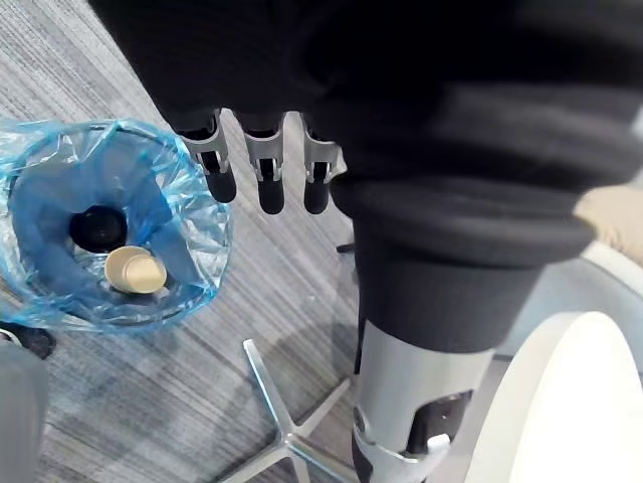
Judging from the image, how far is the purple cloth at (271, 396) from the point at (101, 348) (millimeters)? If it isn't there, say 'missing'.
missing
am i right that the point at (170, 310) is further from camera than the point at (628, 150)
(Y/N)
Y
